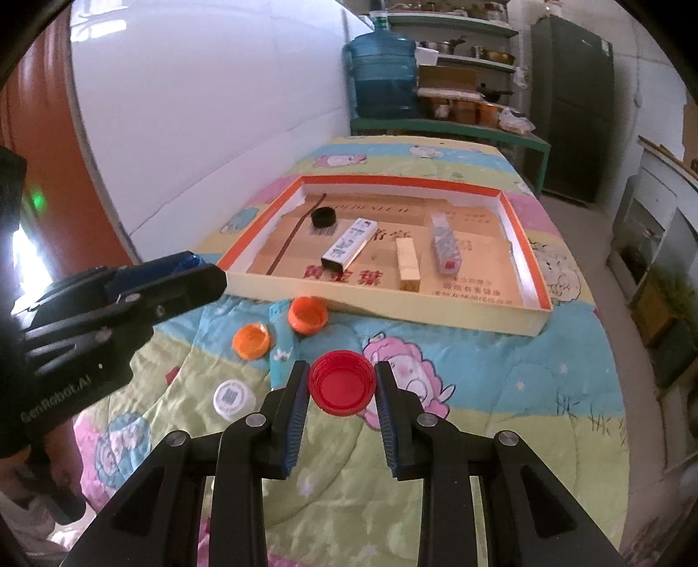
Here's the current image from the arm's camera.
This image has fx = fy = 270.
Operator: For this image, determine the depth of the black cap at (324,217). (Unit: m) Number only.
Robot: 0.311
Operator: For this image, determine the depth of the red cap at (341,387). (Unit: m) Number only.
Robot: 0.117
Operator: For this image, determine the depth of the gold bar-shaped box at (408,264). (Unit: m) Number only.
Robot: 0.232
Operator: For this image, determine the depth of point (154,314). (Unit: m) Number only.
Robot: 0.089
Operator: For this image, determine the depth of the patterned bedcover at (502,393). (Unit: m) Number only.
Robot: 0.159
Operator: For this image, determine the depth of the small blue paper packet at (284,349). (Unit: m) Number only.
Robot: 0.194
